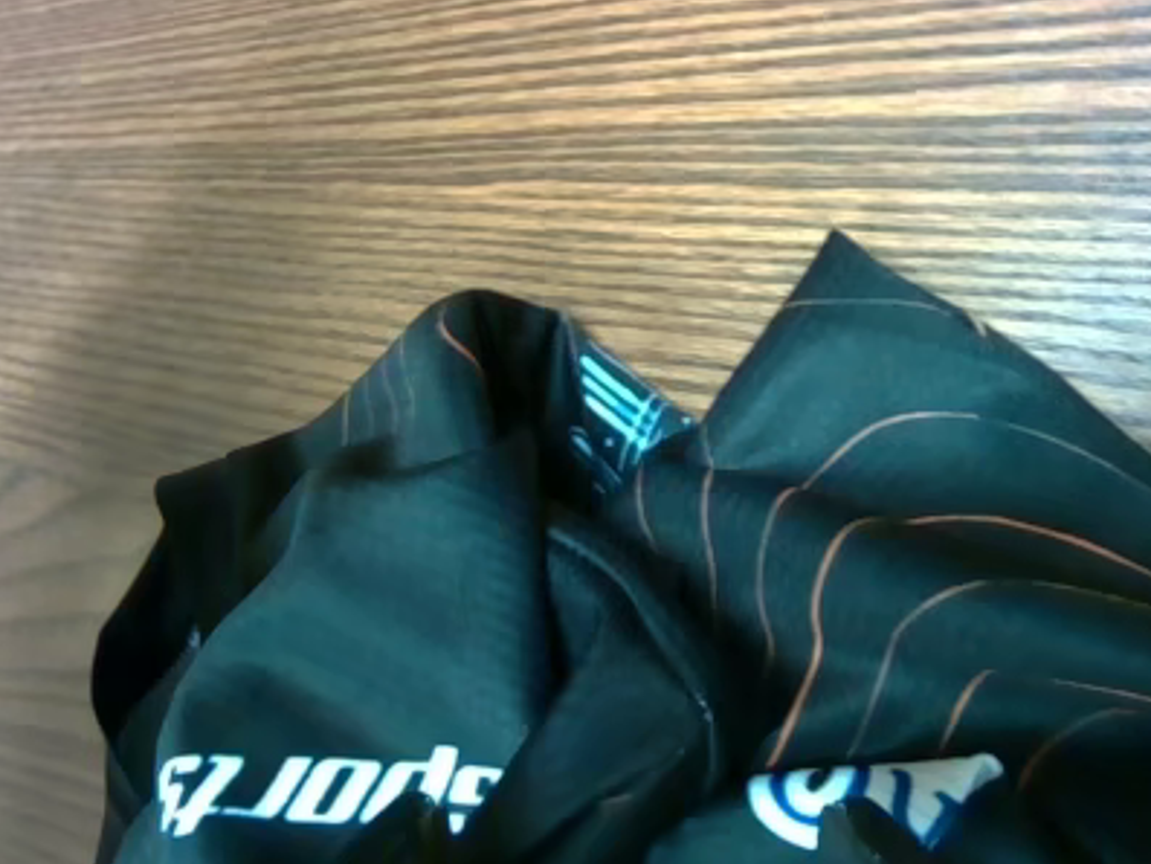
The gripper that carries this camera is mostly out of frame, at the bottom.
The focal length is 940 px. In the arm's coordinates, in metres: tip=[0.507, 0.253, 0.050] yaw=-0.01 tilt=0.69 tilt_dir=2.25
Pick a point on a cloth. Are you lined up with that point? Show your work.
Cloth: pixel (816, 708)
Going straight down, the gripper lands at: (708, 805)
Error right in the image ≈ 0.009 m
Error up in the image ≈ 0.010 m
Image right, in the arm's axes = (cos(yaw), sin(yaw)) = (cos(-0.01), sin(-0.01)) = (1.000, -0.010)
Image up, in the arm's axes = (-sin(yaw), cos(yaw)) = (0.010, 1.000)
Move = error right * image right + error up * image up = 0.009 * (1.000, -0.010) + 0.010 * (0.010, 1.000) = (0.009, 0.010) m
Goal = tip + move = (0.507, 0.253) + (0.009, 0.010) = (0.516, 0.263) m
Length of the move = sqrt(0.009^2 + 0.010^2) = 0.013 m
Lined up (within 0.02 m)? 0.013 < 0.02, so yes
